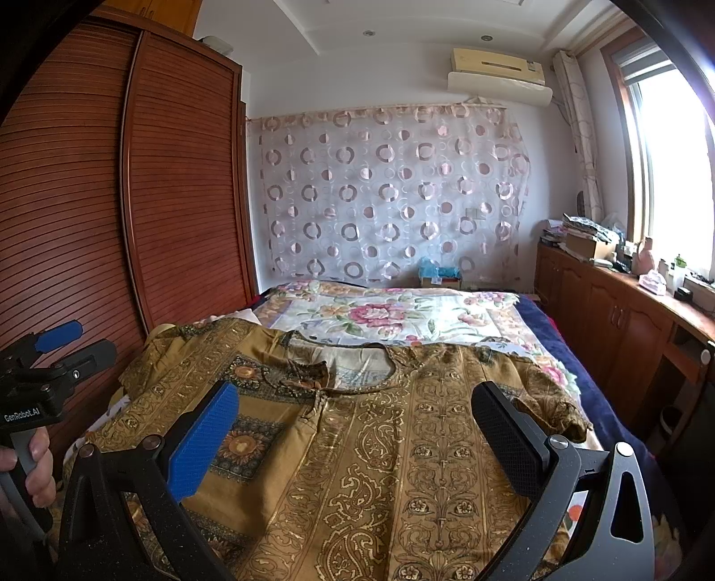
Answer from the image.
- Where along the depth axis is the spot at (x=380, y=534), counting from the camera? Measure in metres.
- 0.15 m
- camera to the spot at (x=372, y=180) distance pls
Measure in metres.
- 1.97 m
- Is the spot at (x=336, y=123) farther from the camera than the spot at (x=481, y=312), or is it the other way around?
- the spot at (x=336, y=123)
